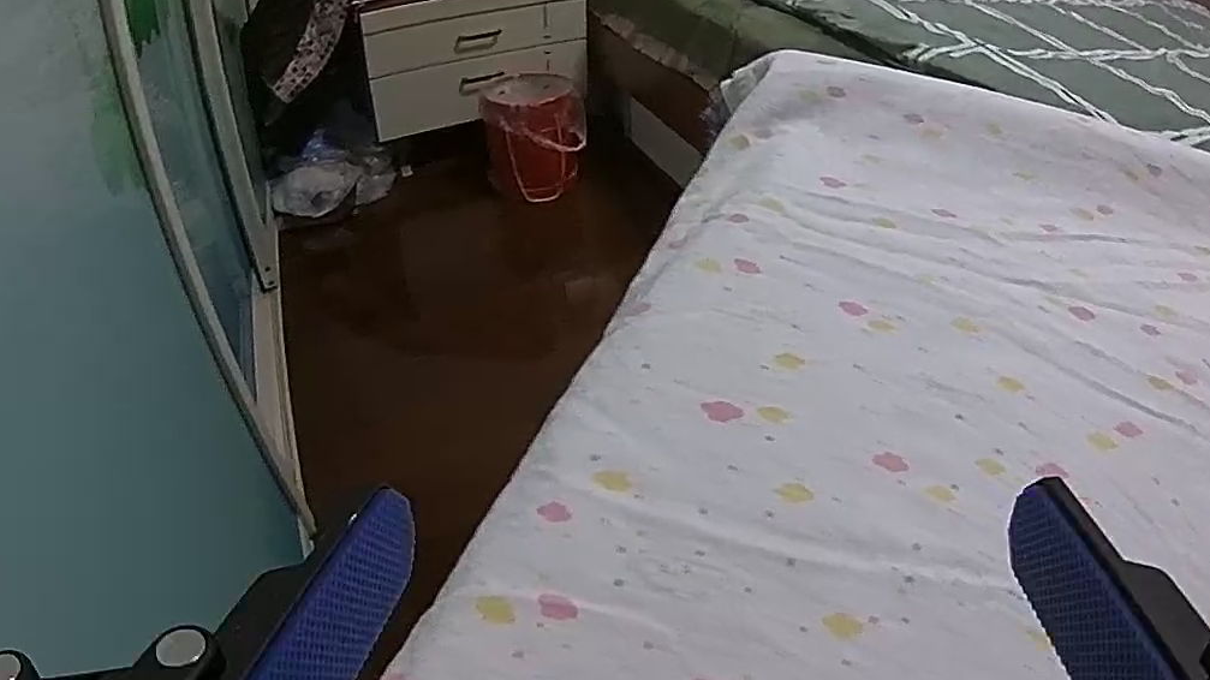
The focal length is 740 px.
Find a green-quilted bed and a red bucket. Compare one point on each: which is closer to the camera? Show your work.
Green-quilted bed: pixel (1011, 13), depth ≈ 136.0 cm
Red bucket: pixel (532, 133), depth ≈ 168.6 cm
Comparison: 136.0 < 168.6
Answer: green-quilted bed
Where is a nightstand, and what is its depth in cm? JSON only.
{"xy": [468, 46], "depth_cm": 168.6}
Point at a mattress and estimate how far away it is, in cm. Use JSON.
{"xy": [949, 459], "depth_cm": 19.7}
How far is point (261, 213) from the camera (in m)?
1.492
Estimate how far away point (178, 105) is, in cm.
94.4
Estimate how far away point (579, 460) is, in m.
0.192
